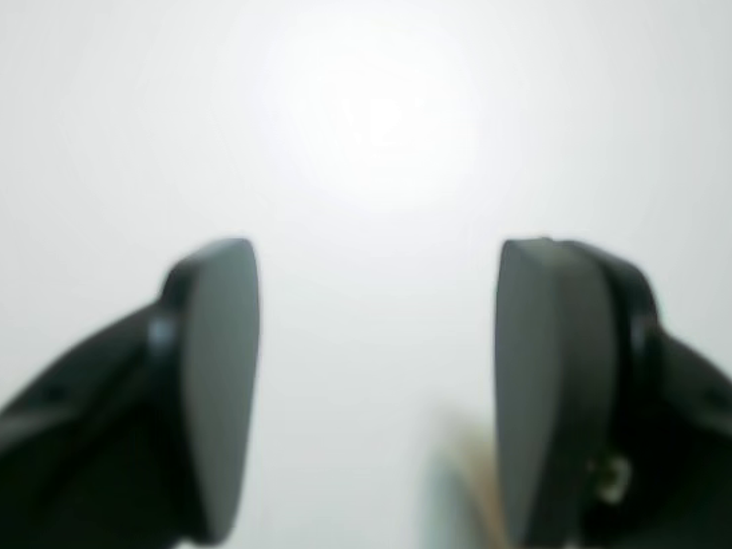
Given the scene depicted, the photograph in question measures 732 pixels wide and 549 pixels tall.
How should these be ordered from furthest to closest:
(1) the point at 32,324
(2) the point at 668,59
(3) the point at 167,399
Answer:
(1) the point at 32,324, (2) the point at 668,59, (3) the point at 167,399

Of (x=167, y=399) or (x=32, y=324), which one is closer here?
(x=167, y=399)

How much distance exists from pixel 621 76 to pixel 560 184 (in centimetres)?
2.6

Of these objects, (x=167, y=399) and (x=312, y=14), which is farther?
(x=312, y=14)

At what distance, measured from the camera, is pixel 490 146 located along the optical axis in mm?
171

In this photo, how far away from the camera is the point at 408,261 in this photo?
0.176 meters

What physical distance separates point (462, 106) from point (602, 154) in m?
0.035

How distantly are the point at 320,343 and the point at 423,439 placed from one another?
0.116ft

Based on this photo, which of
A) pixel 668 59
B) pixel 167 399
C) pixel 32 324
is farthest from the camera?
pixel 32 324

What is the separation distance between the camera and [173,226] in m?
0.203

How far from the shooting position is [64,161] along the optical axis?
8.67 inches

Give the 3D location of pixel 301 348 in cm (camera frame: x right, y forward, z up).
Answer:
(-1.6, 18.4, -1.9)

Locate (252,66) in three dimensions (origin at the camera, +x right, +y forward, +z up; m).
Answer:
(-0.030, 0.199, 0.055)

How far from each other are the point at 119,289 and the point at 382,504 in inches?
3.77

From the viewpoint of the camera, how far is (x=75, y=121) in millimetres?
221

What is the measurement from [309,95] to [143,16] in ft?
0.200

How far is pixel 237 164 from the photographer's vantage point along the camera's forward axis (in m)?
0.197

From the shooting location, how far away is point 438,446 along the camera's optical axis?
0.552 feet

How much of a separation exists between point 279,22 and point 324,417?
4.08 inches

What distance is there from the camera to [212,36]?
0.673 ft

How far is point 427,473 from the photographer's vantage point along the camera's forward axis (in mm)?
168

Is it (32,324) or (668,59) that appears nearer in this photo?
(668,59)

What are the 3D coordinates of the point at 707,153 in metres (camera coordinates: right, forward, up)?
(0.072, 0.154, 0.025)
